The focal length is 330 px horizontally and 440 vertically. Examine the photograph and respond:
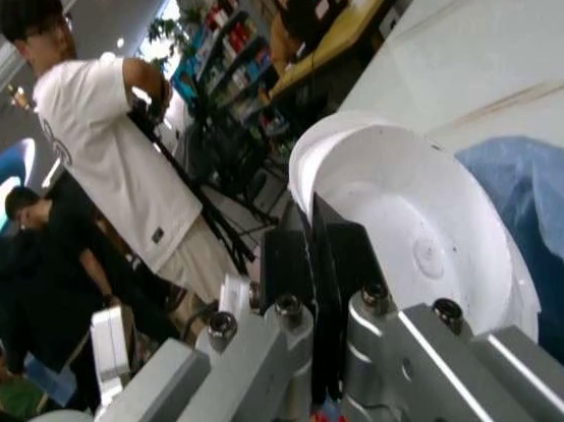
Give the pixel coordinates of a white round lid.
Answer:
(407,224)

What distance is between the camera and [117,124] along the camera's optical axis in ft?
3.607

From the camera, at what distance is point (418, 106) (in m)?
0.598

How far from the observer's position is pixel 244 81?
10.371 ft

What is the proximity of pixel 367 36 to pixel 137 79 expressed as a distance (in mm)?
963

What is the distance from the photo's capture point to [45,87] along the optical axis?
998mm

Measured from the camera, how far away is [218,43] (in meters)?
3.009

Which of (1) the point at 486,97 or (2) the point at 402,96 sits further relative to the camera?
(2) the point at 402,96

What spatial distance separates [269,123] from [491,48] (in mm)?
2672

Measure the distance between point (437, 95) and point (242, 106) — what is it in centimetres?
294.7

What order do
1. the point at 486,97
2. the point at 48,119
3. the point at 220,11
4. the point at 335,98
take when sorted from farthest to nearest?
the point at 220,11
the point at 335,98
the point at 48,119
the point at 486,97

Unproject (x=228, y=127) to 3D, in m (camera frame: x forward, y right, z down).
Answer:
(3.536, -0.584, -0.679)

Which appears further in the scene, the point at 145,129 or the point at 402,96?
the point at 145,129

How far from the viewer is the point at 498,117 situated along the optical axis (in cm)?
42.8

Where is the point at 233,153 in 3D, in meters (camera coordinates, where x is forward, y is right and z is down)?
(3.441, -0.514, -0.460)

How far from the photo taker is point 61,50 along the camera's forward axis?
1056 mm

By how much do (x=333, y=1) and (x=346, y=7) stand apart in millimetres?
82

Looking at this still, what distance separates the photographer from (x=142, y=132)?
116.7 cm
